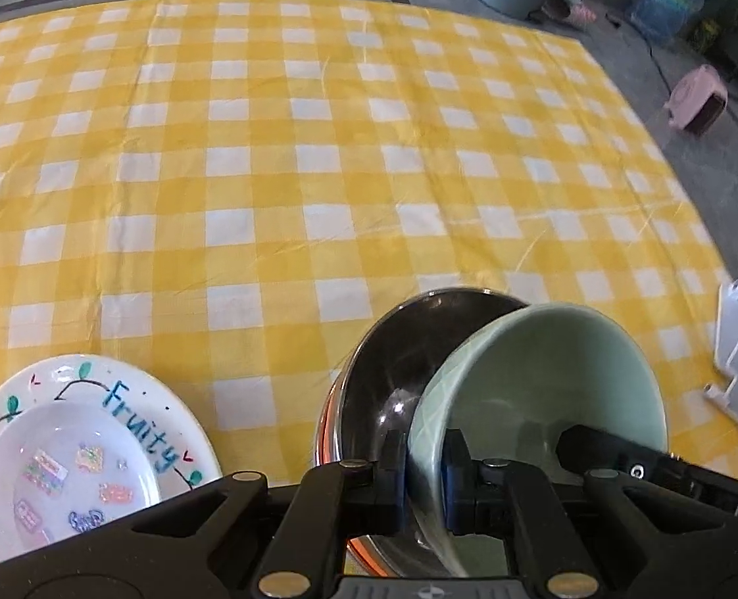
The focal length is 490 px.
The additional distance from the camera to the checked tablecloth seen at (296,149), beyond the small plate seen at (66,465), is 14 cm.
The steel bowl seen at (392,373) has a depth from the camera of 16 cm.
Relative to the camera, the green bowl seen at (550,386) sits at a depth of 16 cm.
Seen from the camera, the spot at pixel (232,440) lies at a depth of 23 cm.
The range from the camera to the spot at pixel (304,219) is 30 cm.
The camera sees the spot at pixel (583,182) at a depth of 39 cm.
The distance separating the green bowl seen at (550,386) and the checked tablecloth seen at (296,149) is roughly 24 cm.
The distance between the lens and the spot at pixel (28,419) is 18 cm.
